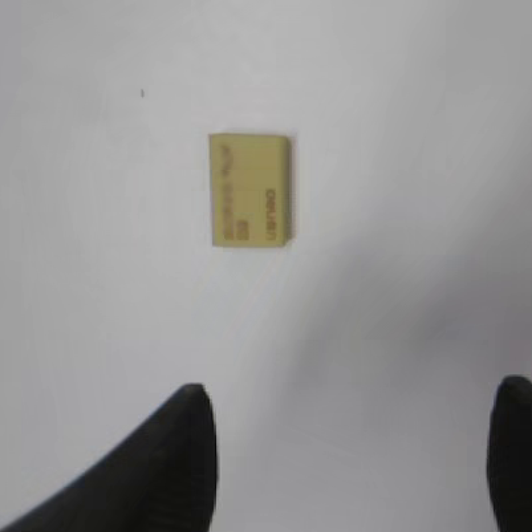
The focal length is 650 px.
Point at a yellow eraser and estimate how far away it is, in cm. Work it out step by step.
Position in the image: (250, 165)
Edge pixels: (250, 135), (250, 246)
Size in the image = 246 - 135 = 111 px
True size: about 3.1 cm
Depth = focal length * true size / size in the image = 650 * 3.1 / 111 = 18.2 cm
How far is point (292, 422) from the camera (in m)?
0.213
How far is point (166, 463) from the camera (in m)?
0.091
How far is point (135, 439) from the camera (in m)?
0.095
